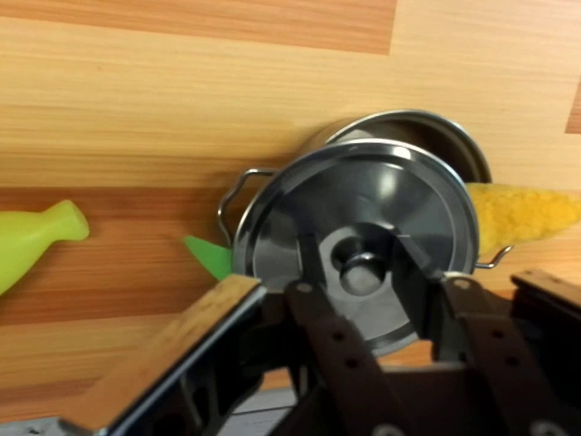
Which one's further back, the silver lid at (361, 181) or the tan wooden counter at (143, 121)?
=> The tan wooden counter
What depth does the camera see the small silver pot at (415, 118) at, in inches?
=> About 8.1 inches
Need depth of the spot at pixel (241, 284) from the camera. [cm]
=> About 12.1 centimeters
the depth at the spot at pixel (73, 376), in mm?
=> About 218 millimeters
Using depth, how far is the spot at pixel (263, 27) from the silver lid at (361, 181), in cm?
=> About 8.0 centimeters
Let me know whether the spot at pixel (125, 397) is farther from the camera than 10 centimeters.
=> No
